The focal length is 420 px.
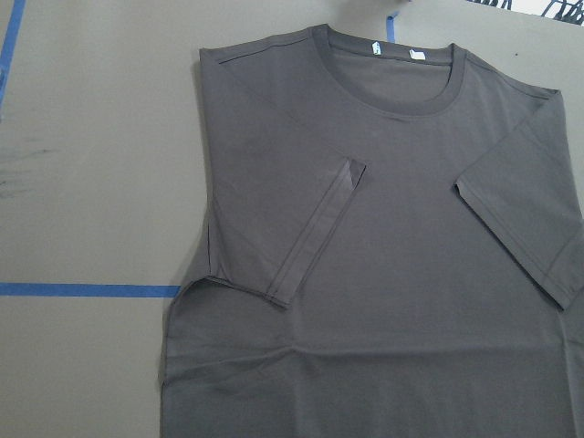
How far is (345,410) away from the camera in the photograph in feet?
1.177

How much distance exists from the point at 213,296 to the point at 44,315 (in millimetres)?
130

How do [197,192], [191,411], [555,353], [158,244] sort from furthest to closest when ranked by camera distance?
[555,353]
[197,192]
[158,244]
[191,411]

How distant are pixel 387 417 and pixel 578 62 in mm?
551

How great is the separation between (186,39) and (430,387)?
1.369 ft

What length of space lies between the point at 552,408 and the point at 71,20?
601mm

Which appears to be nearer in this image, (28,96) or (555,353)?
(28,96)

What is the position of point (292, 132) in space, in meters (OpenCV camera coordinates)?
(0.000, -0.091, 0.436)

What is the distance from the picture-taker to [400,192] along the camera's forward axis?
0.444 meters

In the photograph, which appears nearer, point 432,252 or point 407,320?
point 407,320

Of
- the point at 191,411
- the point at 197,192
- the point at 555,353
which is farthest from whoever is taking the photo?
the point at 555,353

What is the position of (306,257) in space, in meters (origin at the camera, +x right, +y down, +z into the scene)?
(0.013, 0.034, 0.395)

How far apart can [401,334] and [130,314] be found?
0.786 ft

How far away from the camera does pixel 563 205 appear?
19.31 inches

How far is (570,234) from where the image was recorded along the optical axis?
47.6 cm

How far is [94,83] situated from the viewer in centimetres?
40.2

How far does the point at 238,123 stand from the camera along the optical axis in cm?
42.5

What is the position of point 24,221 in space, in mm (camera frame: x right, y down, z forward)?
(-220, 0, 347)

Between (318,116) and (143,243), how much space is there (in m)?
0.221

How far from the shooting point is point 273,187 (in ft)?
1.346

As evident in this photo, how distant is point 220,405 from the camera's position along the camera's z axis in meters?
0.337

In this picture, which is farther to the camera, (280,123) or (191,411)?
(280,123)

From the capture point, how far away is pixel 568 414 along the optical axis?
406 millimetres
